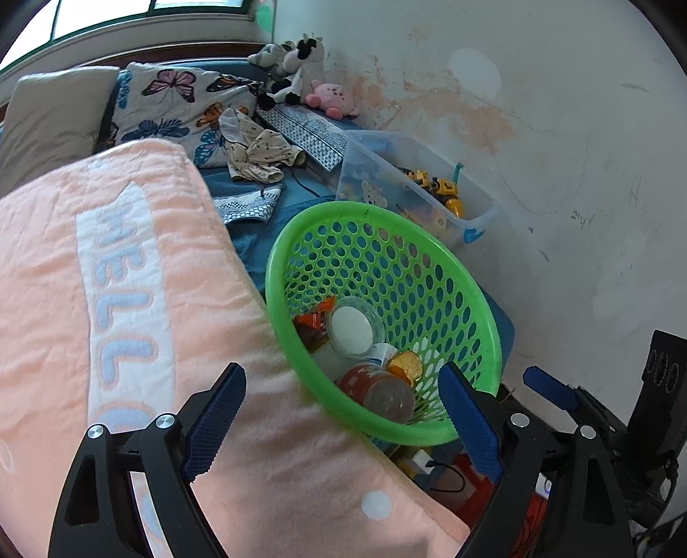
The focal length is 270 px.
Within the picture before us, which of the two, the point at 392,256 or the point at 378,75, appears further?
the point at 378,75

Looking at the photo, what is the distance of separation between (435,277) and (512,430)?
308 millimetres

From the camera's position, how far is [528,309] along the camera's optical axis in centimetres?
75.0

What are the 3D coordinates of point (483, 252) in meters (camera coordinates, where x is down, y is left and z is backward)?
(-0.091, -0.463, -0.820)

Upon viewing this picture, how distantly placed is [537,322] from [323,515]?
90.0cm

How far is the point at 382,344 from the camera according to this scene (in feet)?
1.298

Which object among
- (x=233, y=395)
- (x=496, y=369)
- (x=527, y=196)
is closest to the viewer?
(x=233, y=395)

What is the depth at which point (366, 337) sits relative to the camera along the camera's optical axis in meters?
0.403

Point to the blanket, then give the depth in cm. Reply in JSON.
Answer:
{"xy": [118, 301], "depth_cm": 16.4}

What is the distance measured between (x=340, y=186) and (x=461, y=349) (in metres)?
0.636

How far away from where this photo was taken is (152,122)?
26.24 inches

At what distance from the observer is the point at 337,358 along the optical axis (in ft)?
1.185

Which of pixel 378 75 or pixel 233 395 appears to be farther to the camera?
pixel 378 75

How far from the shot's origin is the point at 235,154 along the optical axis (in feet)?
2.654

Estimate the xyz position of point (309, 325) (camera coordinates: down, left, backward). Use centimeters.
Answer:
(5.8, 4.2, -33.4)

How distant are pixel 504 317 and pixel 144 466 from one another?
0.944m

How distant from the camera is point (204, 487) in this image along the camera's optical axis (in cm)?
11.1

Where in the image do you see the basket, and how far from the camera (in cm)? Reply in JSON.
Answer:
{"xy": [452, 274], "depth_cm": 34.2}

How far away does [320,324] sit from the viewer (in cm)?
34.0
